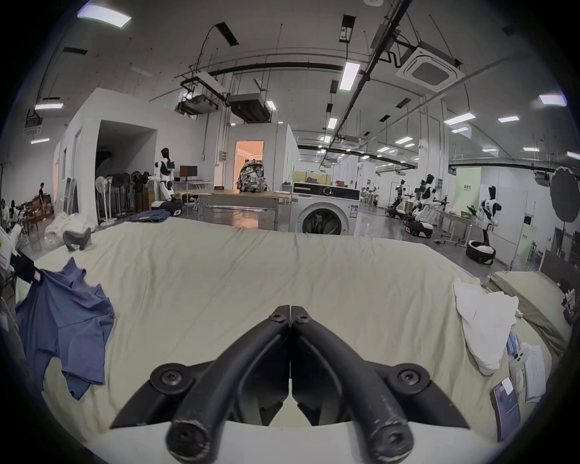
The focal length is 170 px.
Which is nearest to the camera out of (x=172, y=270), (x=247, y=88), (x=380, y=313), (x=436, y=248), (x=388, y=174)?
(x=380, y=313)

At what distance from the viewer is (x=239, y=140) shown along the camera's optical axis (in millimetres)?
5898

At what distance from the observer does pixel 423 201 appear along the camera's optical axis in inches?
131.45

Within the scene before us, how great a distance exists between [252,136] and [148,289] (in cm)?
674.9

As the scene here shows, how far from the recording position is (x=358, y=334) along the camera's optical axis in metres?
0.29

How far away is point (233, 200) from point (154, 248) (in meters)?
0.88

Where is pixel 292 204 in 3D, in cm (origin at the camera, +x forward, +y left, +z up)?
(144.8, -2.0, 23.7)

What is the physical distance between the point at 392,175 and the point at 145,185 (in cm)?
908.8

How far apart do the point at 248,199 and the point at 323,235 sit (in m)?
0.69

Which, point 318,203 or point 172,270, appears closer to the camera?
point 172,270

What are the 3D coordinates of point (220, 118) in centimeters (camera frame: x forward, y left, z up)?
(506.5, 254.1, 413.8)

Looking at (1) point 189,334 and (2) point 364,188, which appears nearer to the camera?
(1) point 189,334

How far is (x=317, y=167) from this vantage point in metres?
7.53

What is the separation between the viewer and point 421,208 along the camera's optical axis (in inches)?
136.38

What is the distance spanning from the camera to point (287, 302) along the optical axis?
387 mm

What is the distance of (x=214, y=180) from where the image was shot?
5612mm

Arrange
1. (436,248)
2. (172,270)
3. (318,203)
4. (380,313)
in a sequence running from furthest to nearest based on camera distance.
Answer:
1. (436,248)
2. (318,203)
3. (172,270)
4. (380,313)

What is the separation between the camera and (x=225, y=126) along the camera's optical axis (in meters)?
5.44

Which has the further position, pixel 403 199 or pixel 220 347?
pixel 403 199

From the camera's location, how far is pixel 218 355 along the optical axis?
9.00 inches

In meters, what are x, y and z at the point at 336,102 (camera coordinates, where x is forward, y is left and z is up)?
(6.167, -2.100, 5.851)

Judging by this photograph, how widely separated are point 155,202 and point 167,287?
3930mm

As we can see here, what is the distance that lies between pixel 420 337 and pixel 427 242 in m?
3.98
